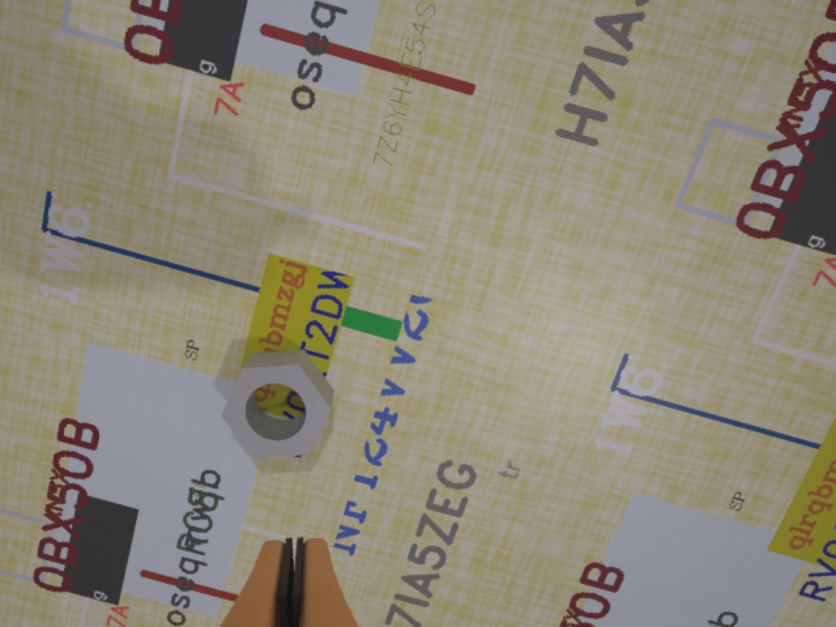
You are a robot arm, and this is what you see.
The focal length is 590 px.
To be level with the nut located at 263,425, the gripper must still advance 122 mm.
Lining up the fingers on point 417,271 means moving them 43 mm right and 41 mm up.
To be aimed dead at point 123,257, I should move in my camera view up.
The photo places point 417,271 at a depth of 239 mm.
